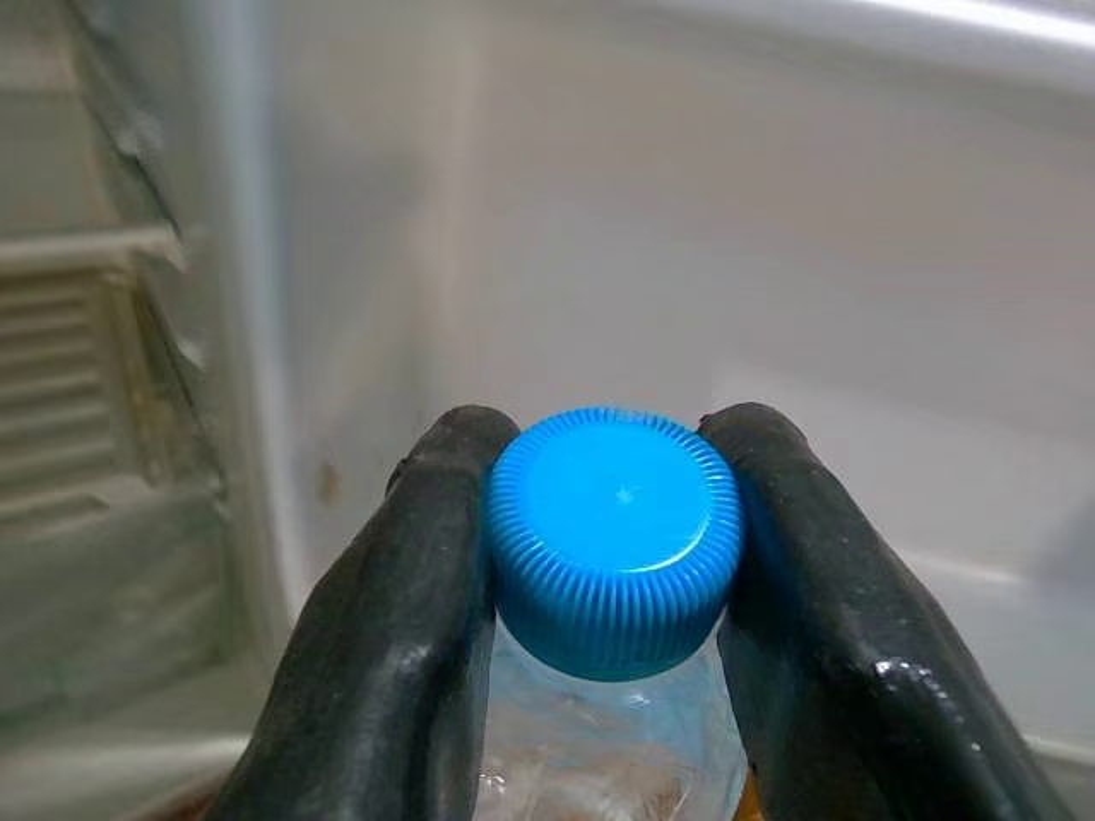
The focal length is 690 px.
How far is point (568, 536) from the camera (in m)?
0.072
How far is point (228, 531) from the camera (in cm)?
49.3
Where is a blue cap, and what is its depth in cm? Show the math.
Location: (613, 513)
Edges: (614, 409), (614, 679)
Size in the image = 679 − 409 = 270 px
Actual size ≈ 3.1 cm
Depth = focal length × actual size / size in the image = 690 × 3.1 / 270 = 7.9 cm
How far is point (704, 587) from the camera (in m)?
0.070
